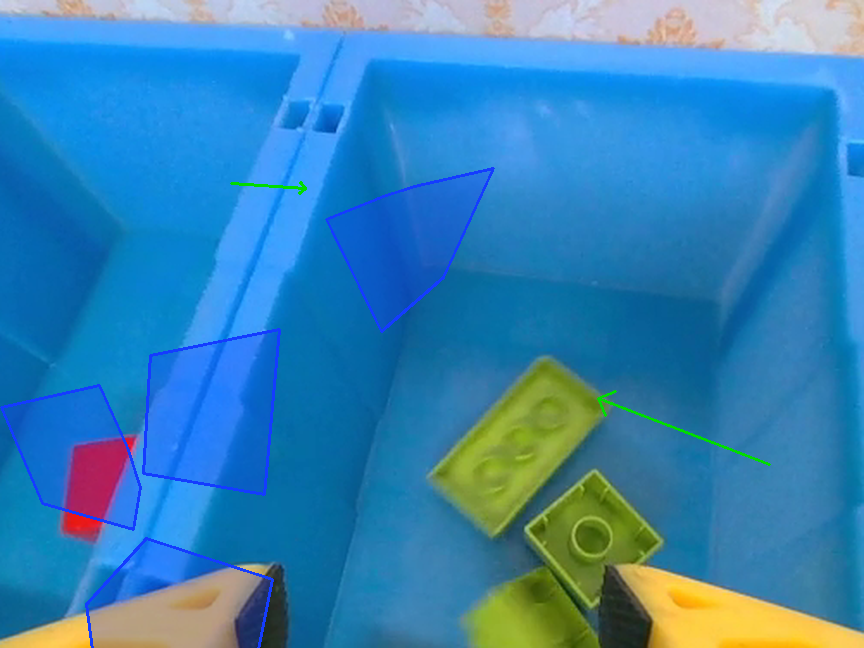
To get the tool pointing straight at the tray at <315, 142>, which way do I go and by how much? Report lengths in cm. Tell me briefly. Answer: Approximately 3.6 centimetres to the left and 4.0 centimetres up.
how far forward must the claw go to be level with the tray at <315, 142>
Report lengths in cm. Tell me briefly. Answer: Around 12.8 centimetres to go.
